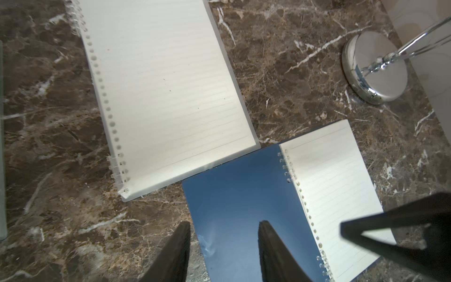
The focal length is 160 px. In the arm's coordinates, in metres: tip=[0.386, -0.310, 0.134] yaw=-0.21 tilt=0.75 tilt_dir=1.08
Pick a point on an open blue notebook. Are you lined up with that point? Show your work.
Open blue notebook: pixel (239, 195)
Where the gripper would land if lowered straight down: (201, 204)
Error right in the image: about 0.050 m
Error up in the image: about 0.010 m
Image right, in the arm's axes = (cos(yaw), sin(yaw)) = (cos(-0.21), sin(-0.21)) = (0.978, -0.208)
Image up, in the arm's axes = (-sin(yaw), cos(yaw)) = (0.208, 0.978)
Move = error right * image right + error up * image up = 0.050 * (0.978, -0.208) + 0.010 * (0.208, 0.978) = (0.051, -0.001) m
Target = tip + move = (0.386, -0.310) + (0.051, -0.001) = (0.437, -0.311) m
Length of the move = sqrt(0.051^2 + (-0.001)^2) = 0.051 m
Lined up (within 0.02 m)? 0.051 >= 0.02, so no
